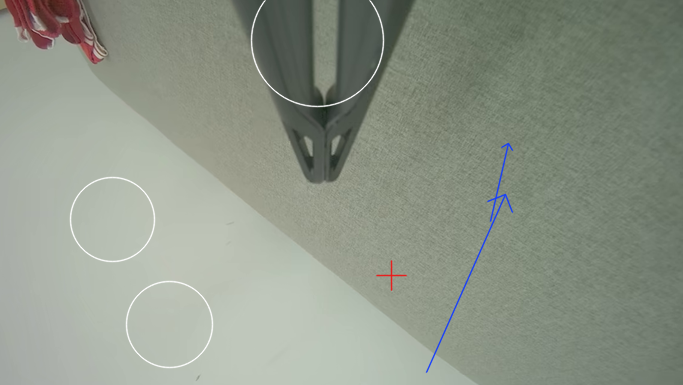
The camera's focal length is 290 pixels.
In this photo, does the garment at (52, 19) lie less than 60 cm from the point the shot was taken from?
yep
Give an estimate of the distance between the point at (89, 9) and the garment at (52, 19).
around 5.2 cm
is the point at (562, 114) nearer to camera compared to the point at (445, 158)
yep
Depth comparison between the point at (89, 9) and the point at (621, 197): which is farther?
the point at (89, 9)
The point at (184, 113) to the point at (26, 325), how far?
around 52.1 cm
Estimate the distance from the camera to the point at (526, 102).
around 14.9 cm
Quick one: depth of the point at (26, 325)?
around 48.2 cm
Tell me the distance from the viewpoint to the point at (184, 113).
around 38.2 cm
